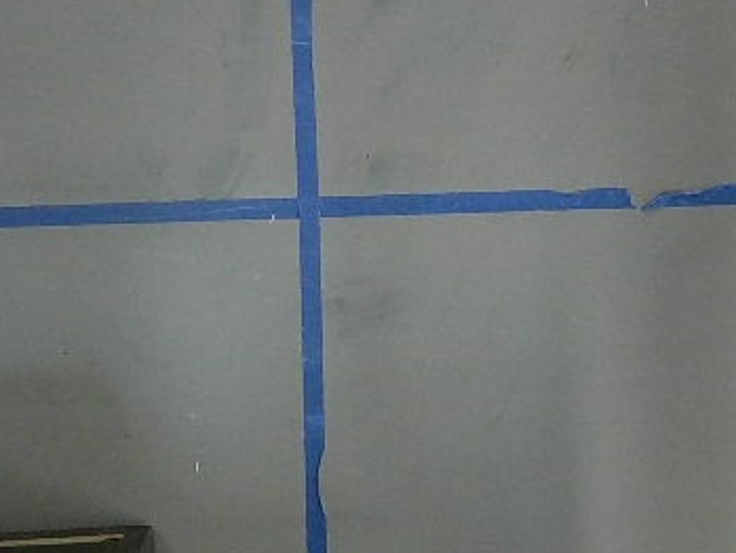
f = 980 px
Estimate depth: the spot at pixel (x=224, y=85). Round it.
Roughly 46 centimetres from the viewpoint.
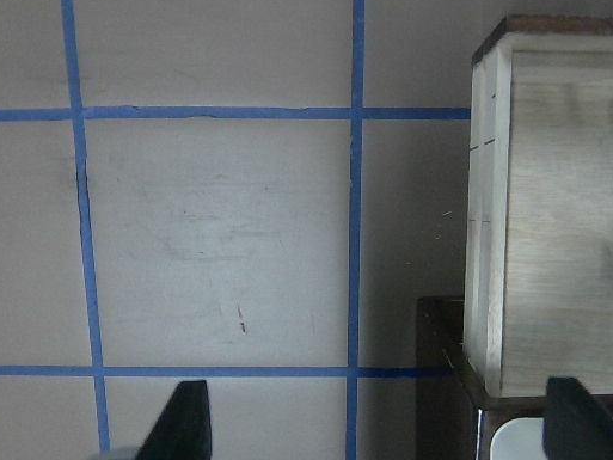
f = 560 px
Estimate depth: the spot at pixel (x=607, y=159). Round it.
Roughly 37 centimetres from the viewpoint.
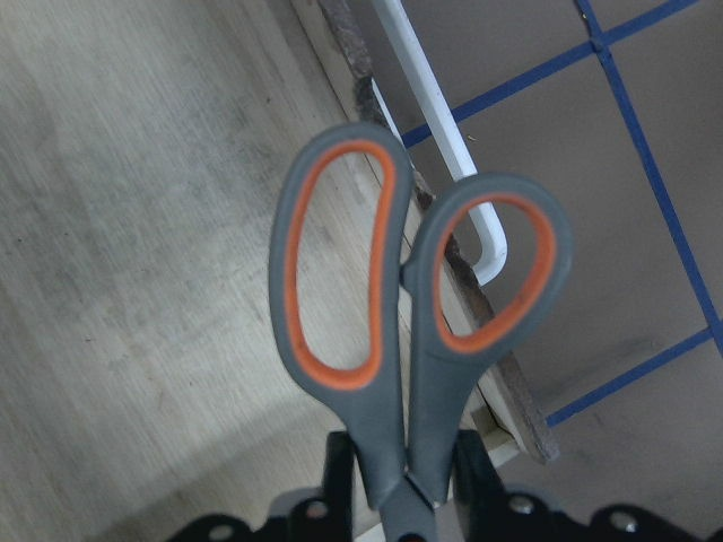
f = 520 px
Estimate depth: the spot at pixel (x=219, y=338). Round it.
Roughly 26 centimetres from the viewpoint.
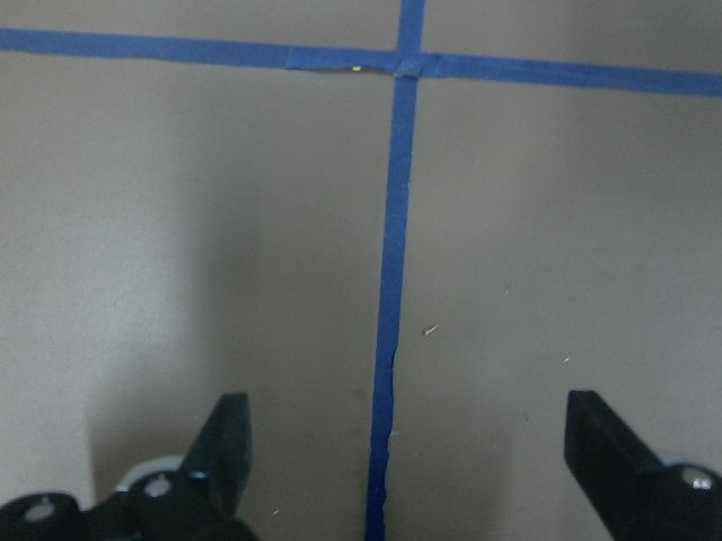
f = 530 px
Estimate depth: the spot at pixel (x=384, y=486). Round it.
Roughly 25 centimetres from the viewpoint.
